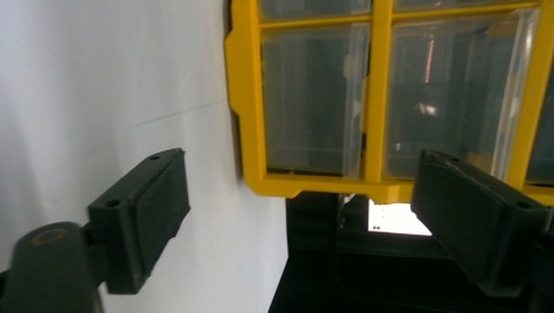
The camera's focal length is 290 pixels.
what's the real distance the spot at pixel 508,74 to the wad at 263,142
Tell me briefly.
I can't see the wad here.

Tell me the distance between the camera and the spot at pixel 48,86. Answer in a sentence.
Looking through the camera, the spot at pixel 48,86 is about 0.094 metres away.

What's the distance from my viewpoint to the spot at pixel 379,17? Answer in a sentence.
The camera is separated from the spot at pixel 379,17 by 0.191 metres.

